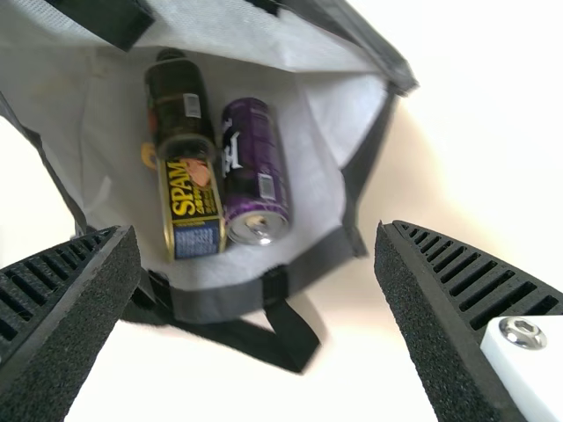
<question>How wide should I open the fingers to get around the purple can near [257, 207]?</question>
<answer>~2.1 in</answer>
